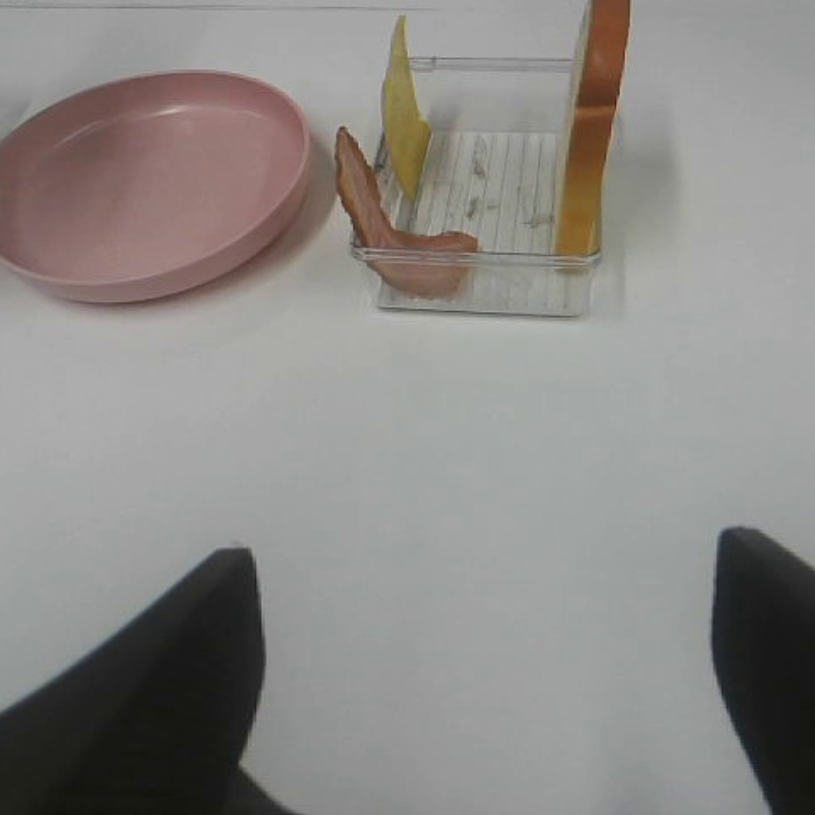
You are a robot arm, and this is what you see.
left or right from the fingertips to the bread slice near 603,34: right
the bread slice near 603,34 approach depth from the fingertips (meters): 0.345
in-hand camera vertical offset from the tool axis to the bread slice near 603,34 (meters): 0.079 up
